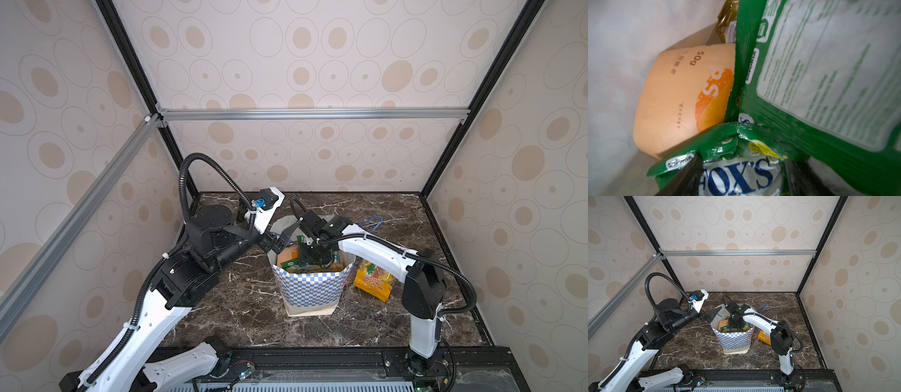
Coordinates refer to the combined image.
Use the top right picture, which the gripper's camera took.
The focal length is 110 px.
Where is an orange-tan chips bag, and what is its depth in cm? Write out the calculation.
Position in the image: (676, 101)
Opposite edges: (642, 88), (726, 109)
Size in the image = √((726 - 642)² + (109 - 88)²) = 87 px
Physical size ≈ 7.1 cm
Depth = focal length · physical size / size in the image = 110 · 7.1 / 87 = 9.0 cm
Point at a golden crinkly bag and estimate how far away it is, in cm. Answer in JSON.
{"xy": [727, 17], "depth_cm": 12.4}
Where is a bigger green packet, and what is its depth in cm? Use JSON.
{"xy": [816, 76], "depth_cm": 5.0}
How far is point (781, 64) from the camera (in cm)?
5.8
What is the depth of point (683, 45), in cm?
10.8
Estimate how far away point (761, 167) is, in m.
0.070
